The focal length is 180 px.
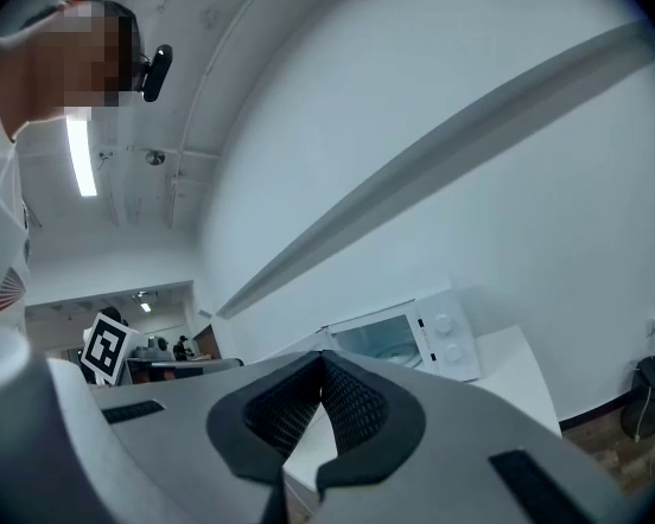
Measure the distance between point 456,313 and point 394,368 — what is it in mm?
380

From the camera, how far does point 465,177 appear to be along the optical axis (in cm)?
56.4

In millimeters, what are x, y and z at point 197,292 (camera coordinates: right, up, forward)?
(-2167, -504, 2580)

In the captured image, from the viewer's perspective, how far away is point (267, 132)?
1.107 m

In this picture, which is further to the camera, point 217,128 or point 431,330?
point 217,128

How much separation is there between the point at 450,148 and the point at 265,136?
1.202 meters

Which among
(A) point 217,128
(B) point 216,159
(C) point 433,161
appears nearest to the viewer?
(C) point 433,161

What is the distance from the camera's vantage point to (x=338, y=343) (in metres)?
0.645

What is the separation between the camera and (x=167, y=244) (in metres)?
2.465

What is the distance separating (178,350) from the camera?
146.28 inches

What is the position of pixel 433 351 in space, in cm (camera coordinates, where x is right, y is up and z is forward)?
(28.5, -24.0, 41.1)

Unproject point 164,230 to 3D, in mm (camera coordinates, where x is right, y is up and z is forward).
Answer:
(-2866, 559, 2475)

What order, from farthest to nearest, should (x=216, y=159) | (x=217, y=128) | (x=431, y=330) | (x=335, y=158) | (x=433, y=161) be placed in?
(x=216, y=159), (x=217, y=128), (x=335, y=158), (x=433, y=161), (x=431, y=330)

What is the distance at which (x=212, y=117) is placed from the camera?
1353 mm

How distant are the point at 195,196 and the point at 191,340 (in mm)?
4224

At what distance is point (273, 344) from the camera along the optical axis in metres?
1.657

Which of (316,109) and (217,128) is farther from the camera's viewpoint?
(217,128)

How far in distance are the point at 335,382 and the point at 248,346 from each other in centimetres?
251.9

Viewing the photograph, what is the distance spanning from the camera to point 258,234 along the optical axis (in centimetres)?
128.4

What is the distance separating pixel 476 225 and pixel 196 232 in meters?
3.693

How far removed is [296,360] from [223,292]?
2304 millimetres

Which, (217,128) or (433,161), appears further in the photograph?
(217,128)

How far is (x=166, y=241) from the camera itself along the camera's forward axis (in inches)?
96.86
